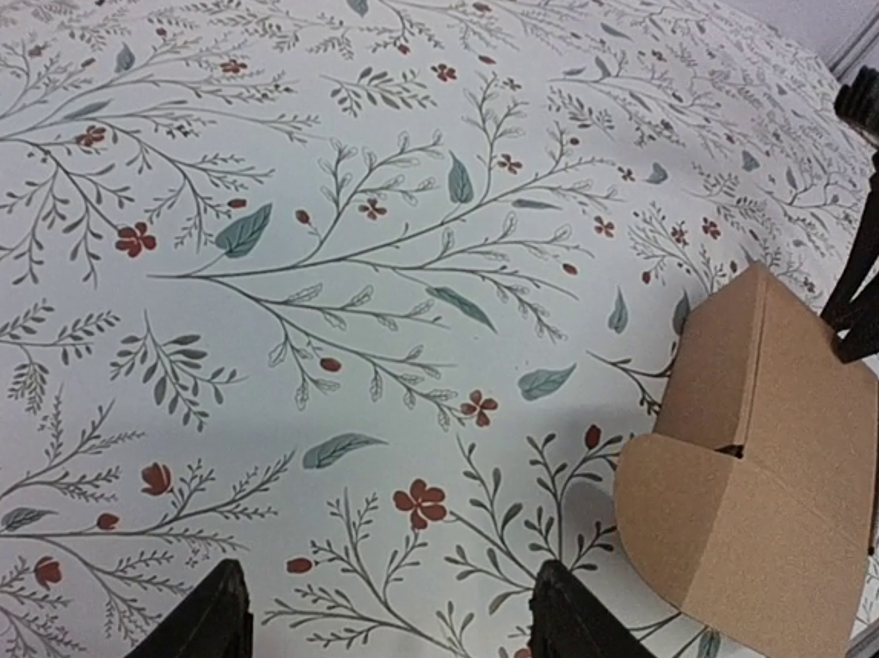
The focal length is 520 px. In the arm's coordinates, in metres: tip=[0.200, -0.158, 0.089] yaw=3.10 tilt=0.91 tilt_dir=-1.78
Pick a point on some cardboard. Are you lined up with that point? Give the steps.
Cardboard: pixel (747, 499)
Where the gripper would land, going straight down: (338, 576)
Error right in the picture: about 0.132 m
Error up in the picture: about 0.016 m
Picture right, in the arm's axes = (cos(yaw), sin(yaw)) = (cos(3.10), sin(3.10)) = (-0.999, 0.042)
Picture up, in the arm's axes = (-sin(yaw), cos(yaw)) = (-0.042, -0.999)
Move = error right * picture right + error up * picture up = 0.132 * (-0.999, 0.042) + 0.016 * (-0.042, -0.999) = (-0.133, -0.010) m
Goal = tip + move = (0.200, -0.158) + (-0.133, -0.010) = (0.067, -0.168) m
Distance to move = sqrt((-0.133)^2 + (-0.010)^2) = 0.133 m
Lined up (within 0.02 m)? 0.133 >= 0.02, so no
